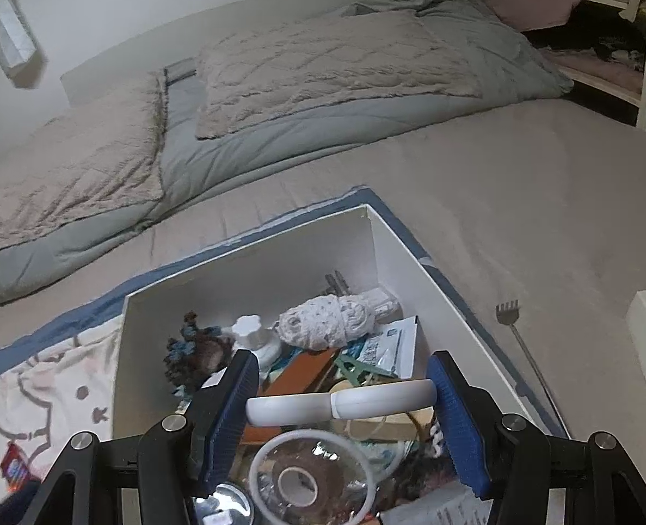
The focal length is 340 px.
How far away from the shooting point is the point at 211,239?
1.822ft

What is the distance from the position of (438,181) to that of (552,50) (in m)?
0.754

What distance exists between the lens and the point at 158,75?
0.749 m

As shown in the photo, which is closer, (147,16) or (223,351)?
(223,351)

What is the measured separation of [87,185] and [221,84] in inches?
14.61

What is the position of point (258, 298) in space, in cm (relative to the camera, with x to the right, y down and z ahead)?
(-6.5, 3.7, 33.5)

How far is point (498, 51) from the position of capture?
28.30 inches

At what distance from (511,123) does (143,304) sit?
31.25 inches

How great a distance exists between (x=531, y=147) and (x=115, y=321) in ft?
2.624

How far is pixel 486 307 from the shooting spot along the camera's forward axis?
34.1cm

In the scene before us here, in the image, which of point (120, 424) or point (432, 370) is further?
point (120, 424)

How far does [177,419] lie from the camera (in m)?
0.074

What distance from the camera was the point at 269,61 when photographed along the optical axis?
65.8 cm

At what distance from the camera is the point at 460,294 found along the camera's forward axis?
1.187ft

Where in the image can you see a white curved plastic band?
(341, 401)

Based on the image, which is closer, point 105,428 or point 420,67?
point 105,428

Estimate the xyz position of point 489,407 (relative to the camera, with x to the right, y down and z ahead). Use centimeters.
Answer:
(4.5, 3.9, 7.7)

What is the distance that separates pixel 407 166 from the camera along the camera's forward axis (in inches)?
23.18
